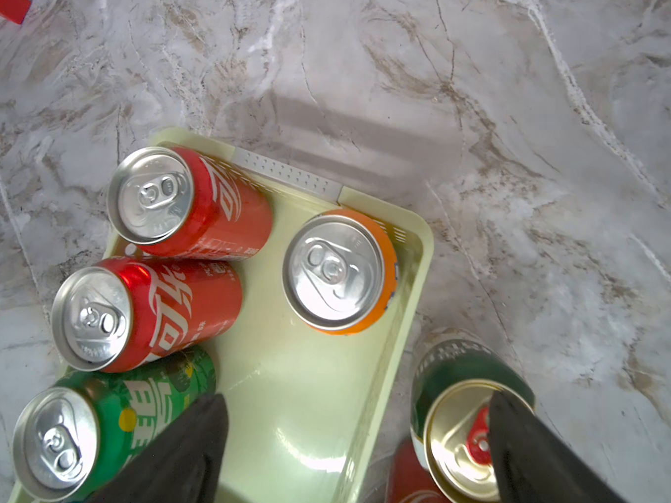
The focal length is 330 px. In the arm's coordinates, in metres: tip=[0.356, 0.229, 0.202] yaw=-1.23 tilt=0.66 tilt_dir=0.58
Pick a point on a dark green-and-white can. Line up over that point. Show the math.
Dark green-and-white can: at (461, 372)
Spot straight below the gripper: (391, 344)
Gap right in the image ≈ 0.037 m
Gap up in the image ≈ -0.008 m
Image right, in the arm's axes = (cos(yaw), sin(yaw)) = (cos(-1.23), sin(-1.23)) = (0.334, -0.942)
Image up, in the arm's axes = (-sin(yaw), cos(yaw)) = (0.942, 0.334)
Move = gap right × image right + gap up × image up = 0.037 × (0.334, -0.942) + (-0.008) × (0.942, 0.334) = (0.005, -0.038) m
Target = tip + move = (0.356, 0.229) + (0.005, -0.038) = (0.361, 0.191) m
Distance to move = √(0.005² + (-0.038)²) = 0.038 m
Lined up already (within 0.02 m)? 0.038 ≥ 0.02, so no
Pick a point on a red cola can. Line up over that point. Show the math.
Red cola can: at (131, 310)
Spot straight below the gripper: (391, 344)
Gap right in the image ≈ -0.140 m
Gap up in the image ≈ 0.018 m
Image right, in the arm's axes = (cos(yaw), sin(yaw)) = (cos(-1.23), sin(-1.23)) = (0.334, -0.942)
Image up, in the arm's axes = (-sin(yaw), cos(yaw)) = (0.942, 0.334)
Move = gap right × image right + gap up × image up = -0.140 × (0.334, -0.942) + 0.018 × (0.942, 0.334) = (-0.030, 0.138) m
Target = tip + move = (0.356, 0.229) + (-0.030, 0.138) = (0.326, 0.367) m
Distance to move = √((-0.030)² + 0.138²) = 0.141 m
Lined up already (within 0.02 m)? 0.141 ≥ 0.02, so no
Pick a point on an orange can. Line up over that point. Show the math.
Orange can: at (339, 271)
Spot straight below the gripper: (391, 344)
Gap right in the image ≈ -0.022 m
Gap up in the image ≈ 0.039 m
Image right, in the arm's axes = (cos(yaw), sin(yaw)) = (cos(-1.23), sin(-1.23)) = (0.334, -0.942)
Image up, in the arm's axes = (-sin(yaw), cos(yaw)) = (0.942, 0.334)
Move = gap right × image right + gap up × image up = -0.022 × (0.334, -0.942) + 0.039 × (0.942, 0.334) = (0.029, 0.034) m
Target = tip + move = (0.356, 0.229) + (0.029, 0.034) = (0.385, 0.263) m
Distance to move = √(0.029² + 0.034²) = 0.045 m
Lined up already (within 0.02 m)? 0.045 ≥ 0.02, so no
